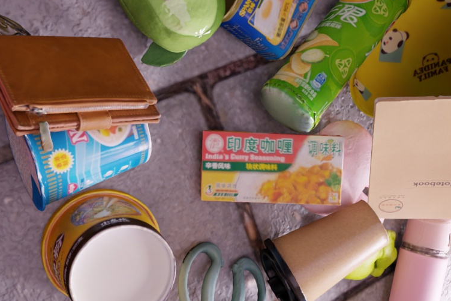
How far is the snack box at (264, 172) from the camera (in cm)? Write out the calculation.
Edge pixels: (201, 165), (342, 171)
Actual span ≈ 15.7 cm
Span in pixels = √((342 - 201)² + (171 - 165)²) = 141 px
Focal length ≈ 550 px
Depth = focal length · actual span / span in pixels = 550 · 15.7 / 141 = 61.2 cm
